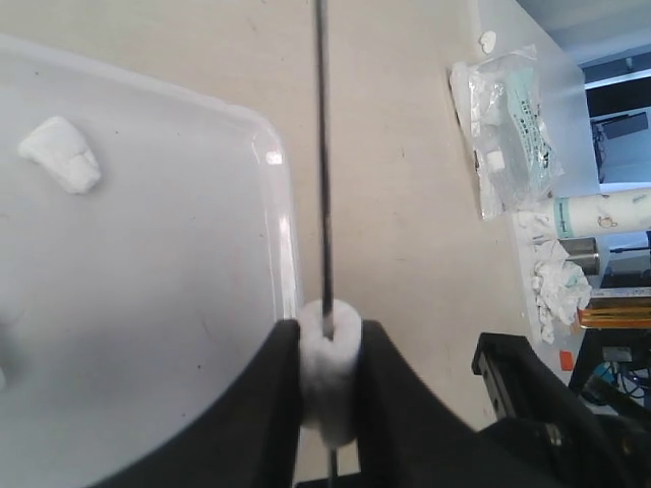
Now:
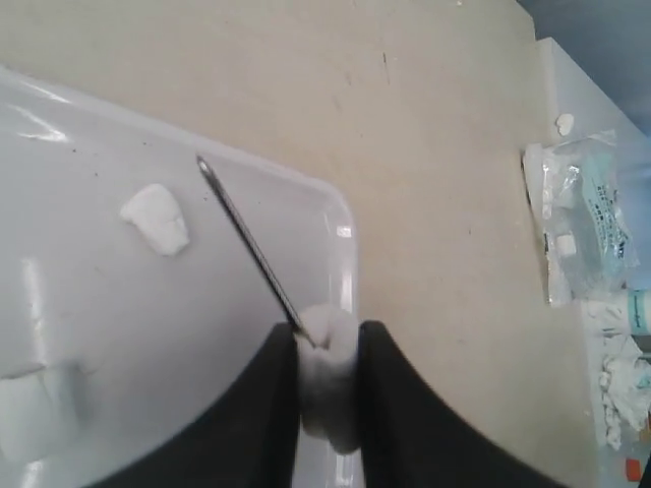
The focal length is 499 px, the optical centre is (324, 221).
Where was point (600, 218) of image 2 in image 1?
[525, 131]
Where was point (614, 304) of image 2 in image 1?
[542, 213]
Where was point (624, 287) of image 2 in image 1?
[550, 196]
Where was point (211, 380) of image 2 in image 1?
[147, 317]
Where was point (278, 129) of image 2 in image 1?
[189, 53]
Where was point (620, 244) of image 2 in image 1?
[545, 155]
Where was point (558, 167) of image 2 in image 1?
[484, 84]
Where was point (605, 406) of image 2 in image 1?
[539, 306]
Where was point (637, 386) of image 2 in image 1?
[566, 286]
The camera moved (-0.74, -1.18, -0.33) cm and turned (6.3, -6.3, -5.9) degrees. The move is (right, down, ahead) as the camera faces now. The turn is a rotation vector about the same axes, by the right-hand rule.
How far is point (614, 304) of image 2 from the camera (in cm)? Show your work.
In image 1: (542, 213)
Lens distortion: small
Corrected for the turn = (542, 213) rotated by (-6.3, 6.3, 5.9) degrees = (609, 296)
Parallax in y = 296 - 304 = -8 px, too small to triangulate
Depth: about 75.1 cm
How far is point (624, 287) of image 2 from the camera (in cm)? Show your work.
In image 1: (550, 196)
Lens distortion: small
Corrected for the turn = (550, 196) rotated by (-6.3, 6.3, 5.9) degrees = (619, 279)
Parallax in y = 279 - 287 = -8 px, too small to triangulate
Depth: about 79.0 cm
